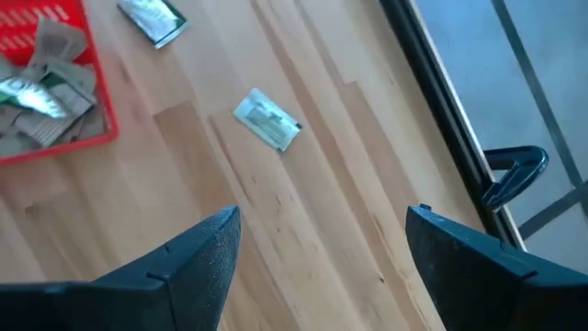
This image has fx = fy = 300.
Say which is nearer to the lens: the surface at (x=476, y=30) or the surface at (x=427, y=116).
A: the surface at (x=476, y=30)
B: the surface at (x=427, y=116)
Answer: B
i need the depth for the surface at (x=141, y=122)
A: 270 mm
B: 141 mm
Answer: A
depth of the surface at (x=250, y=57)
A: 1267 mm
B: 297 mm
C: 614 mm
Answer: B
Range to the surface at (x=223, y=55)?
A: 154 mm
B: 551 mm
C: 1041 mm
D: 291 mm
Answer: D
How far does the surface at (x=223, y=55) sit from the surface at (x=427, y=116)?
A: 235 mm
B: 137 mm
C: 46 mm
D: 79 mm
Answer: A
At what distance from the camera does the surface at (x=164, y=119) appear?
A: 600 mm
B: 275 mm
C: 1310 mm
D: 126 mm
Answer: B
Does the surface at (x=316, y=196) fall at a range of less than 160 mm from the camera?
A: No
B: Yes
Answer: A
